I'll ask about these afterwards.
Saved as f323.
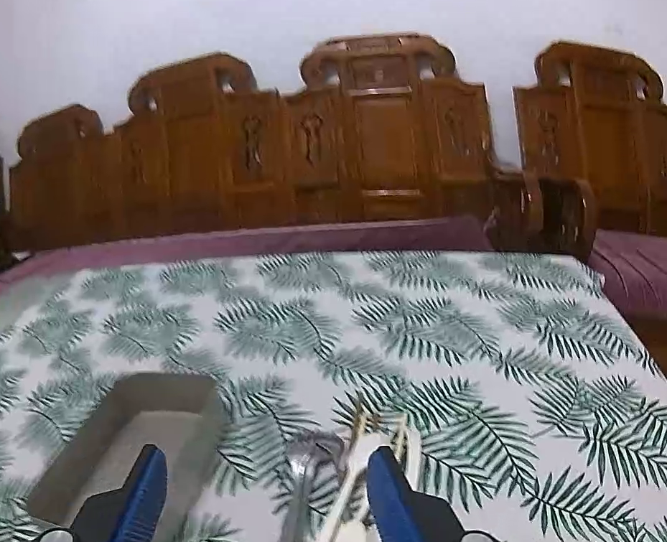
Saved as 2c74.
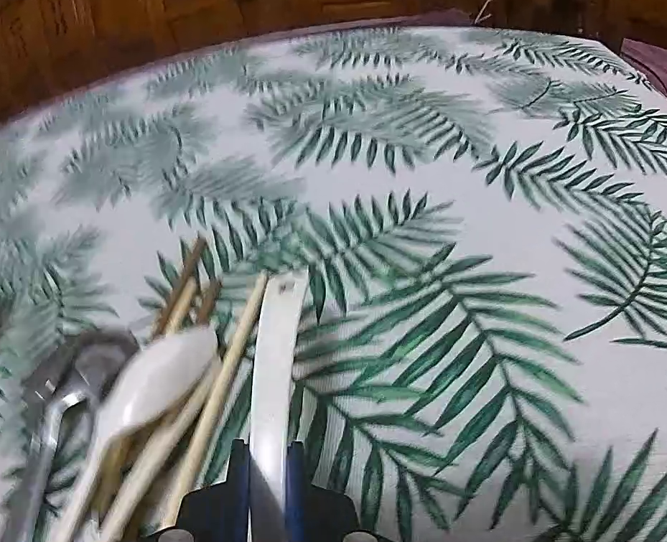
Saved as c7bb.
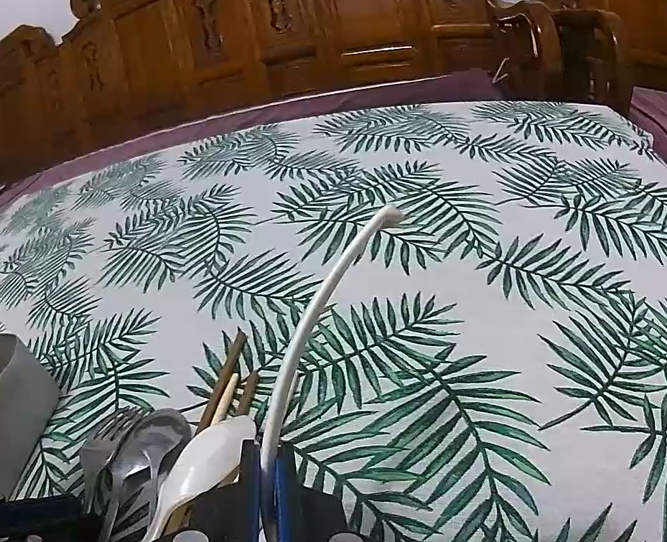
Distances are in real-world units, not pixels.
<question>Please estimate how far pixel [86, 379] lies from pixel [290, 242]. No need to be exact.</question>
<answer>The distance separating pixel [86, 379] and pixel [290, 242] is roughly 19 cm.</answer>
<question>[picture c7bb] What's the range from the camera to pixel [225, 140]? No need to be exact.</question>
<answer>The distance between the camera and pixel [225, 140] comes out to 64 cm.</answer>
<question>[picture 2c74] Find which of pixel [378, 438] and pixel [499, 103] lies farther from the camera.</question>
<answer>Comparing pixel [378, 438] with pixel [499, 103], the object at greater depth is pixel [499, 103].</answer>
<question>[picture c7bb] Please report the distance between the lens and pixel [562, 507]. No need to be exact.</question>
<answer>Pixel [562, 507] is at a depth of 15 cm.</answer>
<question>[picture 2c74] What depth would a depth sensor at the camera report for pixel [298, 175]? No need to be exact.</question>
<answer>The depth of pixel [298, 175] is 27 cm.</answer>
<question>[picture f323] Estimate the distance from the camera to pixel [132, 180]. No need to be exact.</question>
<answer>Pixel [132, 180] is at a depth of 162 cm.</answer>
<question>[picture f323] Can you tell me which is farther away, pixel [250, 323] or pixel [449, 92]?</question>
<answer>Checking pixel [250, 323] against pixel [449, 92], the farther from the camera turns out to be pixel [449, 92].</answer>
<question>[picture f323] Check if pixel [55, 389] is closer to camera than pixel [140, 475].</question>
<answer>no</answer>
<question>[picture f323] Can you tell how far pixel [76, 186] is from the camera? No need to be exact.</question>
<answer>Relative to the camera, pixel [76, 186] sits at a depth of 167 cm.</answer>
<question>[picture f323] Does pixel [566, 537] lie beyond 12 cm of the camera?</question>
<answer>yes</answer>
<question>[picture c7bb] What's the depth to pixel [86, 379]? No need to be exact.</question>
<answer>In camera coordinates, pixel [86, 379] has a depth of 27 cm.</answer>
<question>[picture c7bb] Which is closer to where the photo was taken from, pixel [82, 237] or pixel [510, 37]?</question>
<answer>The nearer to the camera, of pixel [82, 237] and pixel [510, 37], is pixel [82, 237].</answer>
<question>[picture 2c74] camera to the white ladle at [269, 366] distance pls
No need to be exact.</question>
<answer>The z-distance from the camera to the white ladle at [269, 366] is 13 cm.</answer>
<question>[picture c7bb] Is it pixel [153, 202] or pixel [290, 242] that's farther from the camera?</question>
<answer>Between pixel [290, 242] and pixel [153, 202], the one that lies farther from the camera is pixel [153, 202].</answer>
